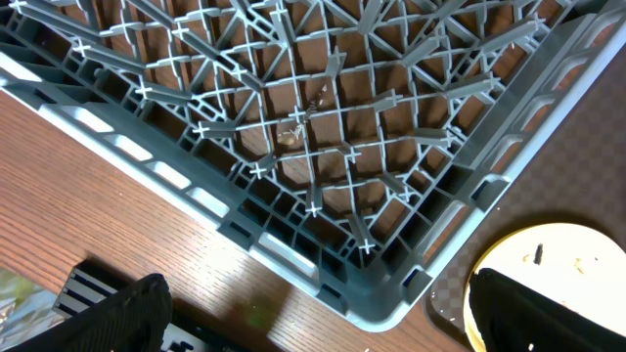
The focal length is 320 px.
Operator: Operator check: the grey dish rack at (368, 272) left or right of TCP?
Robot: right
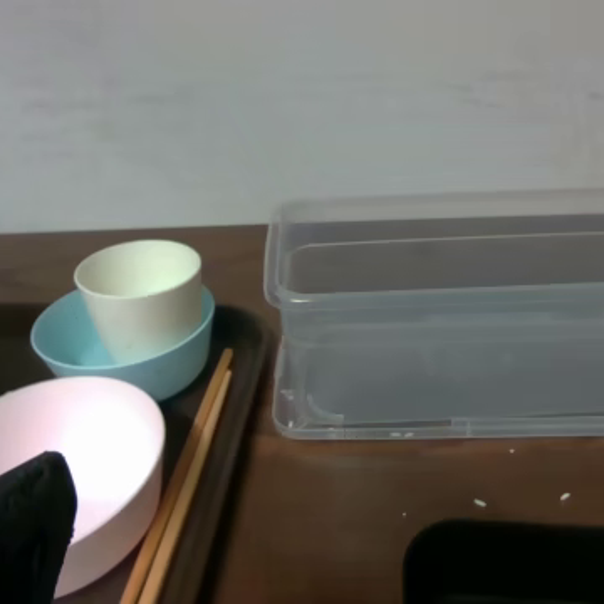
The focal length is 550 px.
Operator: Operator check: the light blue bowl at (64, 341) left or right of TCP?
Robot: left
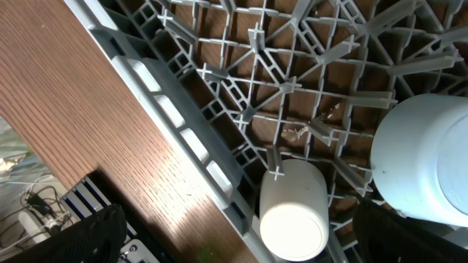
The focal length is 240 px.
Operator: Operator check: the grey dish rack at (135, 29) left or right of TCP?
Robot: left
